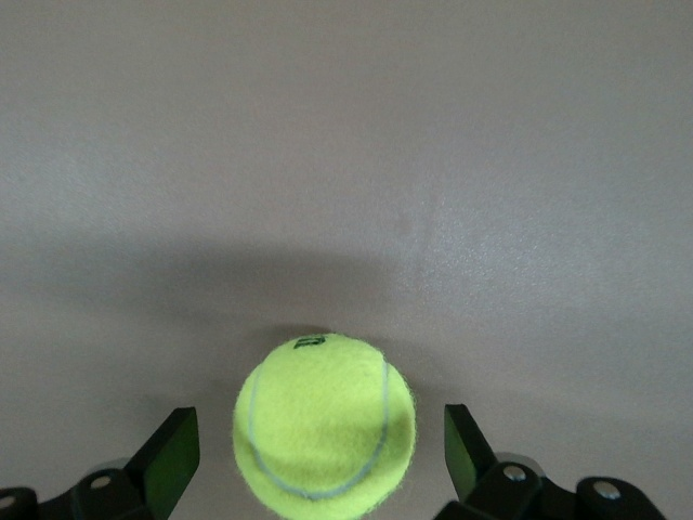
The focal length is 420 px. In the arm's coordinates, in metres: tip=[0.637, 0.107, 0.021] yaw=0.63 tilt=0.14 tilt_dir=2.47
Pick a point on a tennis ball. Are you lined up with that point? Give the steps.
Tennis ball: pixel (323, 436)
Going straight down, the gripper lands at: (321, 414)
Error right in the image ~ 0.004 m
Error up in the image ~ 0.003 m
Image right, in the arm's axes = (cos(yaw), sin(yaw)) = (cos(0.63), sin(0.63)) = (0.808, 0.589)
Image up, in the arm's axes = (-sin(yaw), cos(yaw)) = (-0.589, 0.808)
Move = error right * image right + error up * image up = 0.004 * (0.808, 0.589) + 0.003 * (-0.589, 0.808) = (0.001, 0.005) m
Goal = tip + move = (0.637, 0.107) + (0.001, 0.005) = (0.638, 0.112) m
Length of the move = sqrt(0.001**2 + 0.005**2) = 0.005 m
Lined up (within 0.02 m)? 0.005 < 0.02, so yes
